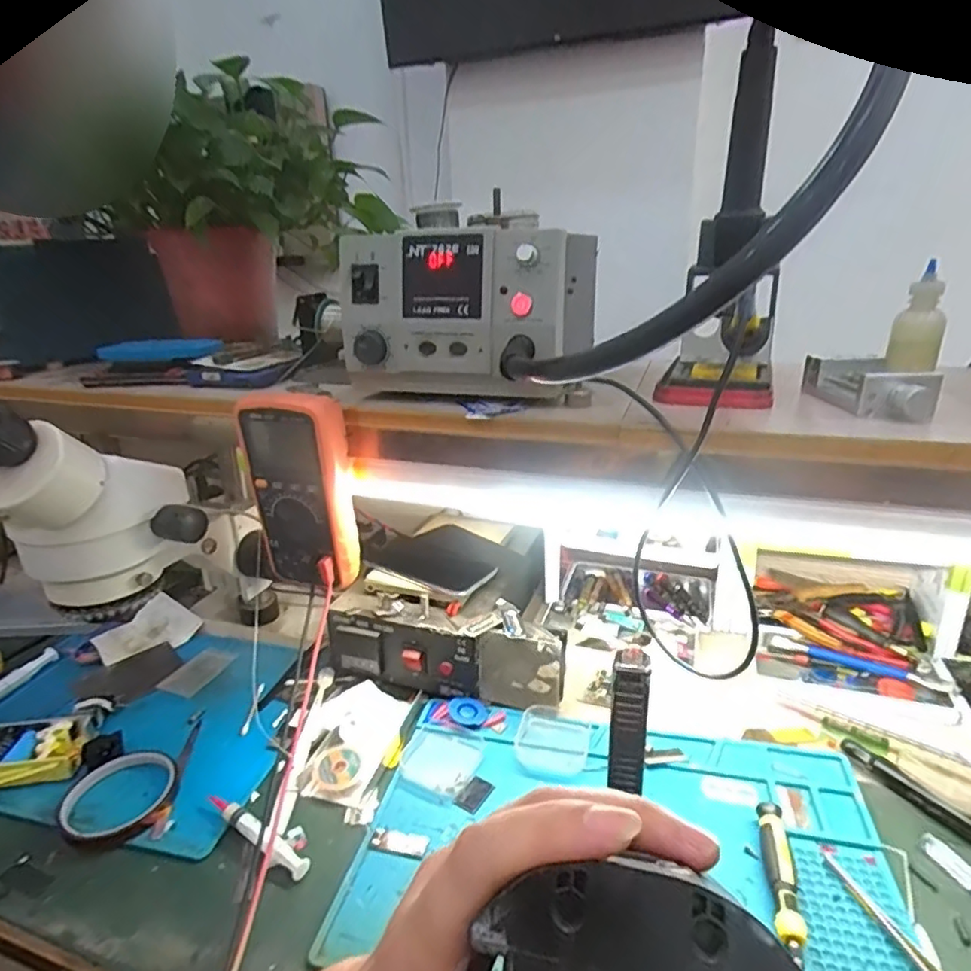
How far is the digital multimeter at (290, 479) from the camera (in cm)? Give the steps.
Edges: (287, 391), (311, 587)
Physical size ≈ 18.1 cm
Size in pixels = √((311 − 287)² + (587 − 391)²) = 197 px
Focal length ≈ 600 px
Distance = focal length × physical size ÷ size in pixels = 600 × 18.1 ÷ 197 = 55.1 cm
